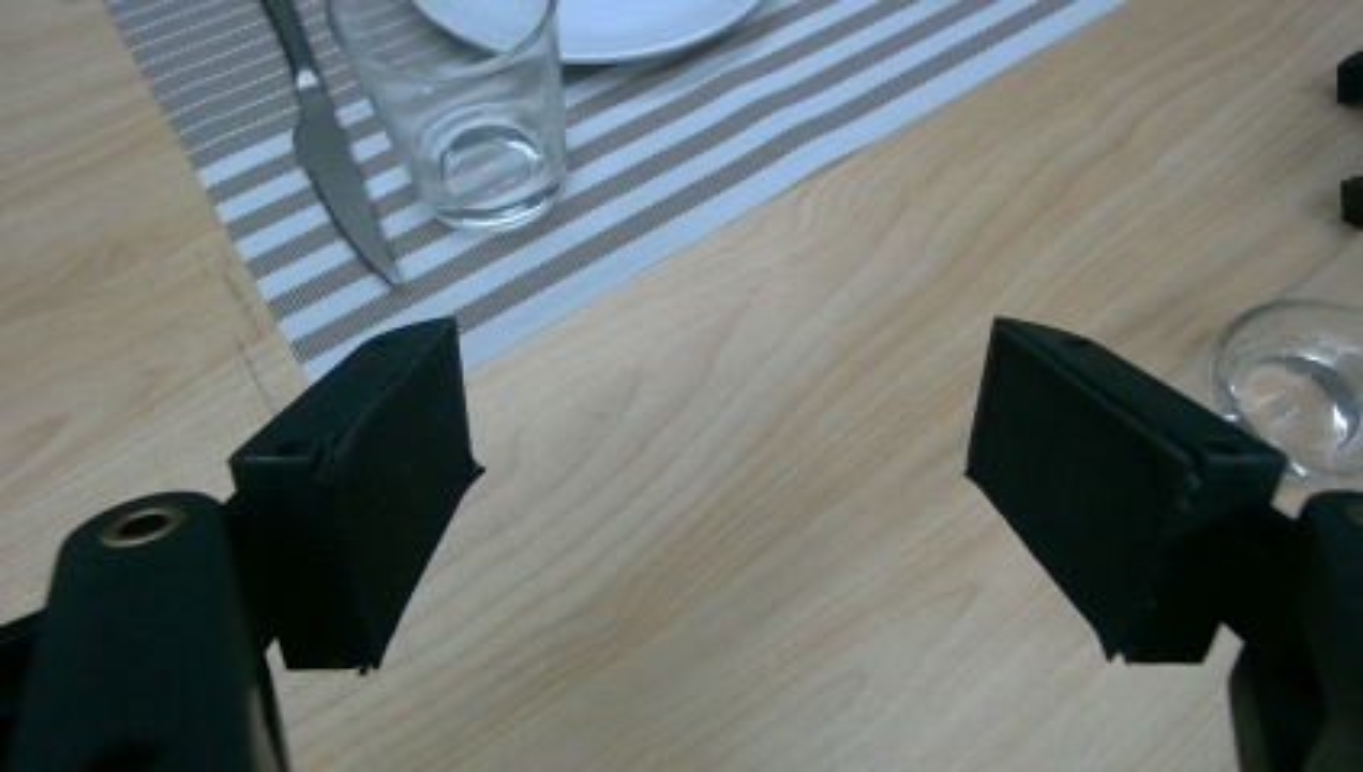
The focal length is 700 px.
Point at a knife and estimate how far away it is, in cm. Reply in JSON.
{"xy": [319, 136], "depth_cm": 30.3}
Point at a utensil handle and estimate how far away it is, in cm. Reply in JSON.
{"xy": [297, 43], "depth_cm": 32.4}
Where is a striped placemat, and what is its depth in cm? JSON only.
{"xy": [702, 127], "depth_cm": 31.7}
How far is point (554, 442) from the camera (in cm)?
24.9
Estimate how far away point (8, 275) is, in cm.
27.2
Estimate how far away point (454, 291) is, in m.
0.27
